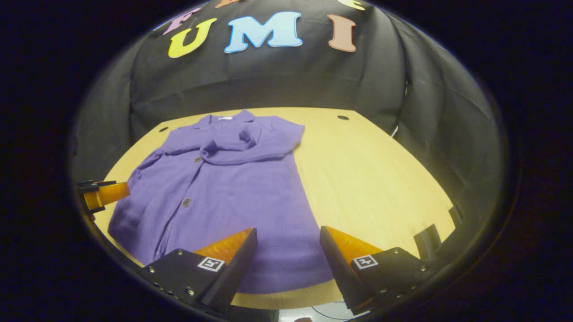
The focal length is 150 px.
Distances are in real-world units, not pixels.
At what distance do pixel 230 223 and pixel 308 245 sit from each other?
115 millimetres

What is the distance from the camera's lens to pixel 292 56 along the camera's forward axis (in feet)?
1.467

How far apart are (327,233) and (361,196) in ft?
0.471

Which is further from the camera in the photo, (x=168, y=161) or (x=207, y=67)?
(x=207, y=67)

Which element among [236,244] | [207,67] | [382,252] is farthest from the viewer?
[207,67]

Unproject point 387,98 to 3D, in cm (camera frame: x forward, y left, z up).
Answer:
(54.1, -52.9, 40.0)

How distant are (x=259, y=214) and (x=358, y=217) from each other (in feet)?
0.517

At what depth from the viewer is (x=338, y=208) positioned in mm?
215

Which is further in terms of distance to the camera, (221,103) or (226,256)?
(221,103)

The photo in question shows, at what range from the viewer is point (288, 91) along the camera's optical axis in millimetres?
569

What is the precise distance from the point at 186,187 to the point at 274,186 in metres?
0.171

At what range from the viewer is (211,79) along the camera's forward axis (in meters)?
0.477

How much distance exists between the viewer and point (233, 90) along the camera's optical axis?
53.1 centimetres

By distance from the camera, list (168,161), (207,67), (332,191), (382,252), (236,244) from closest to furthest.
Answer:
1. (382,252)
2. (236,244)
3. (332,191)
4. (168,161)
5. (207,67)

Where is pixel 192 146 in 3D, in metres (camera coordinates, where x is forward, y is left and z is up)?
(0.302, 0.237, 0.054)

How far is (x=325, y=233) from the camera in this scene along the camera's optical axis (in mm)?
131

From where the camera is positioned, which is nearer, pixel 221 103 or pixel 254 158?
pixel 254 158

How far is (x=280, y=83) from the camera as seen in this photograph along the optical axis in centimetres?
53.7

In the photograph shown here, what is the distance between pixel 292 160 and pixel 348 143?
0.614 feet

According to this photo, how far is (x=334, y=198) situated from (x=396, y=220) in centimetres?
13.5

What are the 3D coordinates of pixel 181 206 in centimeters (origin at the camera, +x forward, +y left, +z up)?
(18.7, 18.0, -8.1)

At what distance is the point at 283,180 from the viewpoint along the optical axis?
0.838 feet

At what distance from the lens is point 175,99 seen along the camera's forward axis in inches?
19.67
